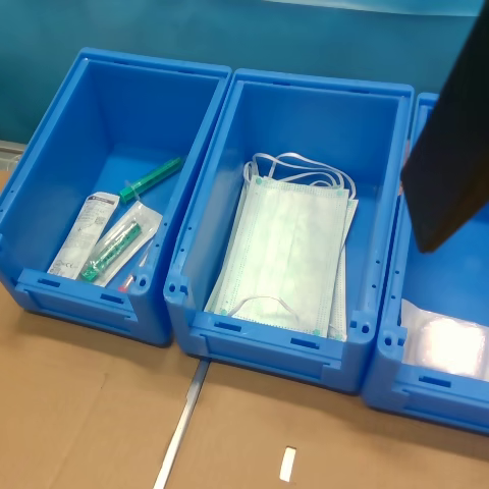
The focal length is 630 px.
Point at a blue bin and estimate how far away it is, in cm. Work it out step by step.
Position in the image: (125, 112)
Opposite edges: (69, 320), (129, 55)
Apparent span = √((129 − 69)² + (320 − 55)²) = 272 px
Actual span ≈ 26.0 cm
Depth = focal length × actual span ÷ apparent span = 630 × 26.0 ÷ 272 = 60.2 cm
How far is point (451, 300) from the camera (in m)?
0.54
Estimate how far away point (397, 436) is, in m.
0.48
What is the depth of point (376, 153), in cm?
58.0
